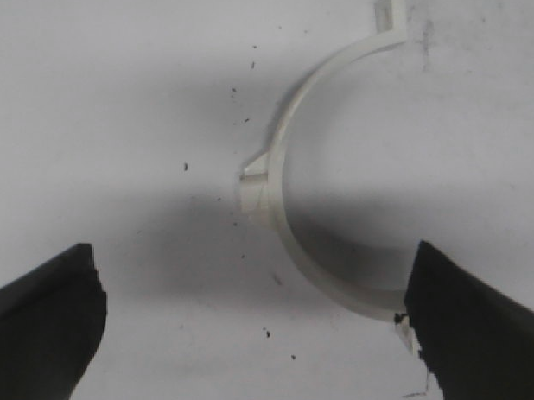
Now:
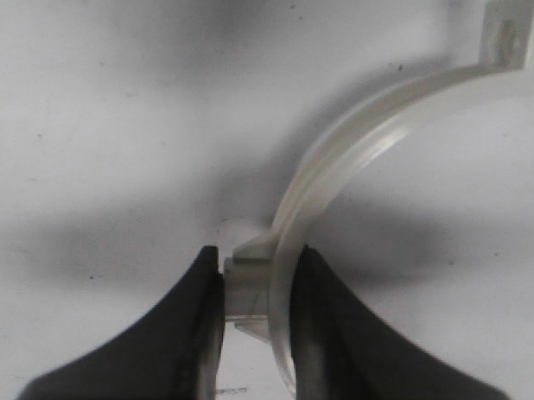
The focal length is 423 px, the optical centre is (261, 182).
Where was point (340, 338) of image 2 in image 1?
on the gripper
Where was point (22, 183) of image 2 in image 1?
out of view
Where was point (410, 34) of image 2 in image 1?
out of view
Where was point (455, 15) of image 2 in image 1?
out of view
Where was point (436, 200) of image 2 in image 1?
out of view
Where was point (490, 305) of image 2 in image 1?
out of view
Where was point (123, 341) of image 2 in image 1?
on the gripper
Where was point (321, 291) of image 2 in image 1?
on the gripper
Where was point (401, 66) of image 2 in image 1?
out of view
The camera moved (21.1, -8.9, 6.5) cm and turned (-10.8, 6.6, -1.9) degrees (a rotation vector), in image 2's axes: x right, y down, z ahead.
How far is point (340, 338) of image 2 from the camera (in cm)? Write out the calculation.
Same point in image 1: it moves with the camera, so can't triangulate
Depth by eye ≈ 7.8 cm
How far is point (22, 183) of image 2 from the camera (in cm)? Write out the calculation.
Same point in image 1: out of view, so can't triangulate
Depth by eye ≈ 12.5 cm
